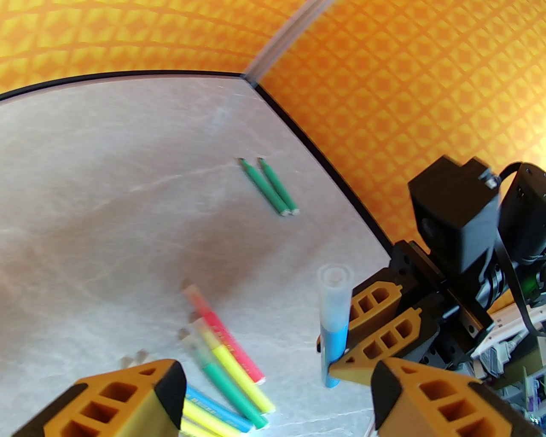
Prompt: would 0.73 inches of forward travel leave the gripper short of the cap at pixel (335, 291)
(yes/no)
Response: yes

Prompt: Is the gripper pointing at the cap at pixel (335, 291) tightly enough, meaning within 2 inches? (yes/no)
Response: yes

